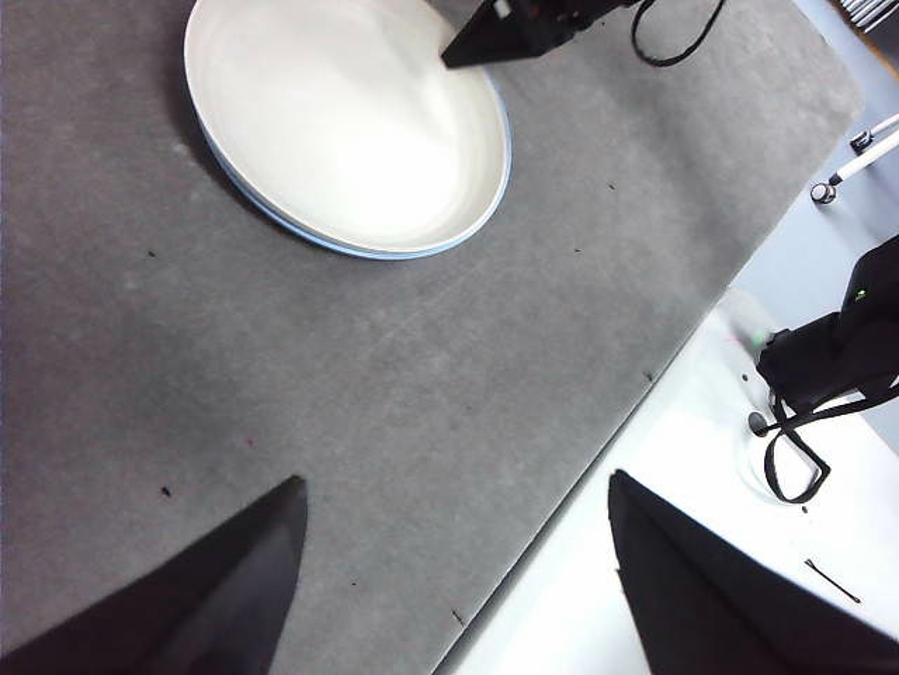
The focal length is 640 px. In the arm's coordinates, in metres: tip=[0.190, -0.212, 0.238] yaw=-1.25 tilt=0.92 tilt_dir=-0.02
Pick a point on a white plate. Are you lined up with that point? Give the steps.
White plate: at (353, 127)
Going straight down, the gripper lands at: (277, 603)
Gap right in the image ≈ 0.008 m
Gap up in the image ≈ 0.287 m
Image right, in the arm's axes = (cos(yaw), sin(yaw)) = (cos(-1.25), sin(-1.25)) = (0.315, -0.949)
Image up, in the arm's axes = (-sin(yaw), cos(yaw)) = (0.949, 0.315)
Move = gap right · image right + gap up · image up = 0.008 · (0.315, -0.949) + 0.287 · (0.949, 0.315) = (0.275, 0.083) m
New position = tip + move = (0.190, -0.212) + (0.275, 0.083) = (0.465, -0.129) m
Length of the move = √(0.275² + 0.083²) = 0.287 m
Lined up (within 0.02 m)? 0.287 ≥ 0.02, so no
